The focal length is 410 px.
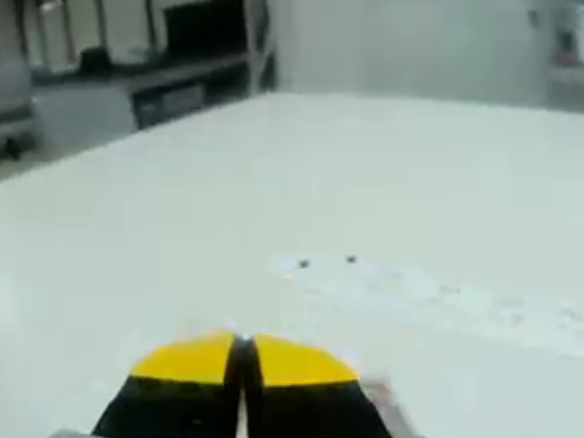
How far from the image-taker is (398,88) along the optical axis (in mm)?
2365

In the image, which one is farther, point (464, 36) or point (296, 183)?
point (464, 36)

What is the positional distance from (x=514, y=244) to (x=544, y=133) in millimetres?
342

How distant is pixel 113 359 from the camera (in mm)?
215

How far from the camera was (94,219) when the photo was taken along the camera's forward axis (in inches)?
15.16

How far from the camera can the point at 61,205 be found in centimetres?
42.1

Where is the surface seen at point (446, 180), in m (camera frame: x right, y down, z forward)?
(0.165, -0.036, 0.416)

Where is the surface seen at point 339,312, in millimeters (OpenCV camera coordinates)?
(30, 58, 251)

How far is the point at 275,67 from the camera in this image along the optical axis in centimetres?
272.5

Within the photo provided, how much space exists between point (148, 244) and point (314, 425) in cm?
29.3

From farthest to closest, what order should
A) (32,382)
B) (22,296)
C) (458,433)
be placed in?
(22,296) → (32,382) → (458,433)

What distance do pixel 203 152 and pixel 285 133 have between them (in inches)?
5.36

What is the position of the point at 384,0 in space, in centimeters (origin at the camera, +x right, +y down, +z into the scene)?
(59.8, -127.5, 219.2)

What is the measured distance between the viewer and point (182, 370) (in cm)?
9.5

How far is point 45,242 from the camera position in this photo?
34.2 centimetres

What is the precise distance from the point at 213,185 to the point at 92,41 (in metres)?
4.657

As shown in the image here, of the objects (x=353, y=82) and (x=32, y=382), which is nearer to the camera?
(x=32, y=382)

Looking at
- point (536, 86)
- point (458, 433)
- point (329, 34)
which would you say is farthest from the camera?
point (329, 34)

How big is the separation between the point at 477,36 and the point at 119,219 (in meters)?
2.209

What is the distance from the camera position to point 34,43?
401.7 centimetres

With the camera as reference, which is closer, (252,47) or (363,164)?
(363,164)

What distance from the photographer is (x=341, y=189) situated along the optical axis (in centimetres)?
41.8

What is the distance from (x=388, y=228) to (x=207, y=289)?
0.156 metres
